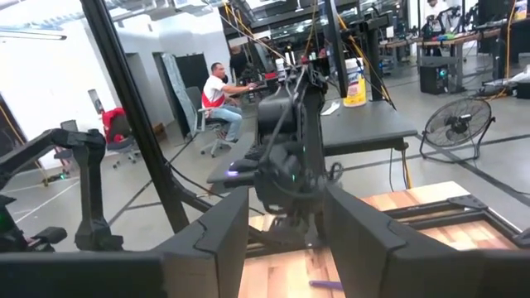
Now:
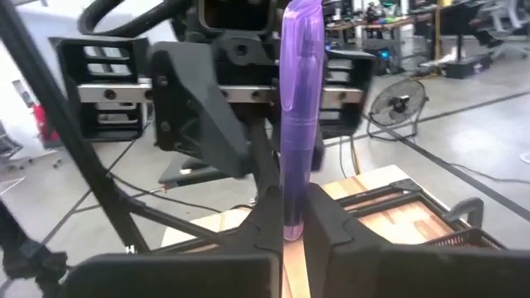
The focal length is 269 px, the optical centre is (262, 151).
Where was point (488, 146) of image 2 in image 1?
out of view
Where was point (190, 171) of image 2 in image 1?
[236, 173]
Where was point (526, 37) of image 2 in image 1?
out of view
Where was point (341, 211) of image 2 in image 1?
on the gripper
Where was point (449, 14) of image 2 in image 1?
[522, 29]
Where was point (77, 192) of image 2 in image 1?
[131, 191]
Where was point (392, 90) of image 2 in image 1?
[450, 109]
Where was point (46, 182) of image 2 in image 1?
[106, 180]
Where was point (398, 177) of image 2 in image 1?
[458, 193]
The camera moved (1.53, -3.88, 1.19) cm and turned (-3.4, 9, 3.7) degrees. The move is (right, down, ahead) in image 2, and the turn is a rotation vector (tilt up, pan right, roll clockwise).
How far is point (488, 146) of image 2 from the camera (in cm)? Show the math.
Match in image 1: out of view, so can't triangulate
Estimated depth ≈ 227.9 cm
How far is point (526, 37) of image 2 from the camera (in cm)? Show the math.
Match in image 1: out of view, so can't triangulate
Estimated depth ≈ 437.9 cm
